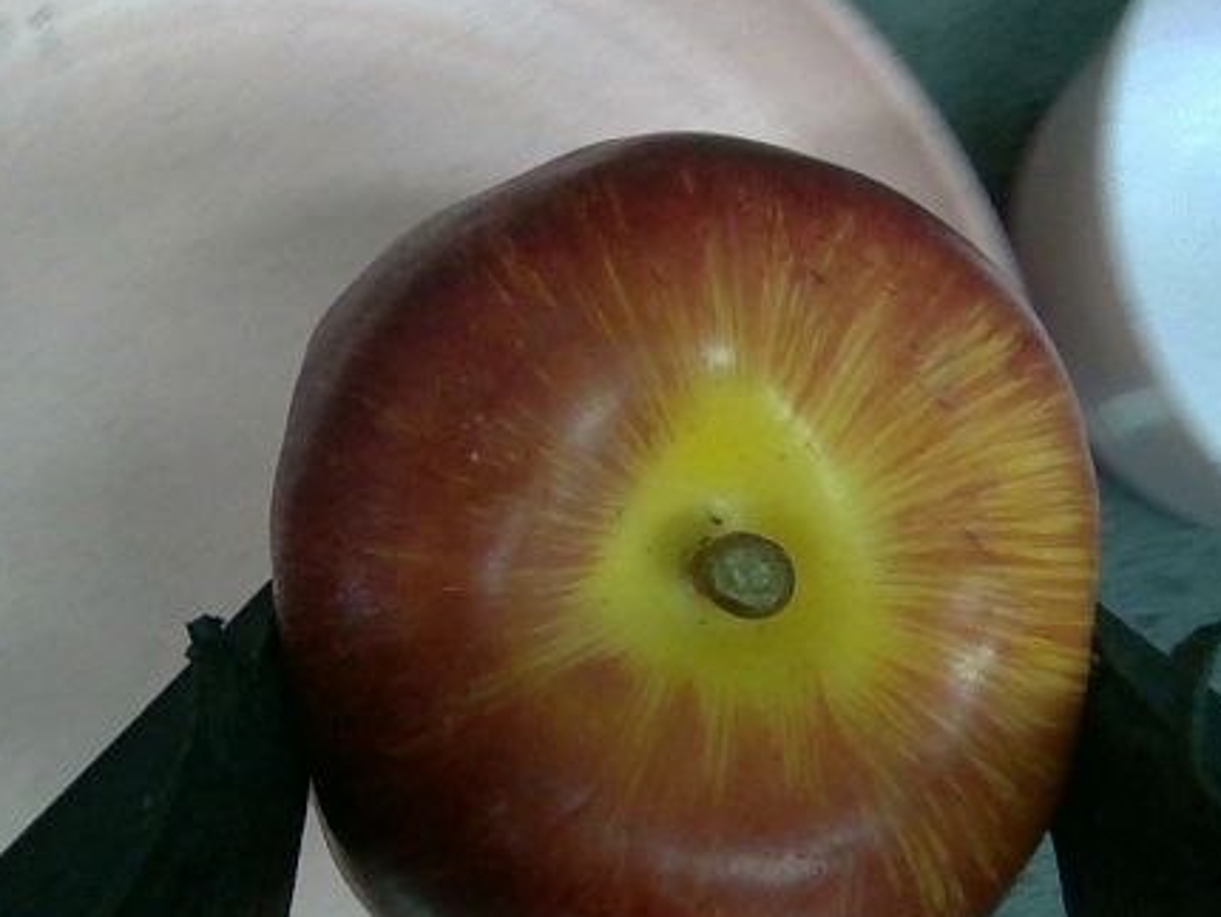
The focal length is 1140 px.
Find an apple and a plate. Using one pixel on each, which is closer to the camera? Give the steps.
Apple: at (685, 503), depth ≈ 8.2 cm
Plate: at (66, 69), depth ≈ 17.3 cm
Depths: 8.2 < 17.3
Answer: apple
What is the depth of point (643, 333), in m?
0.083
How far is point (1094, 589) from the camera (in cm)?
8.7
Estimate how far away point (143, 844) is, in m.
0.067
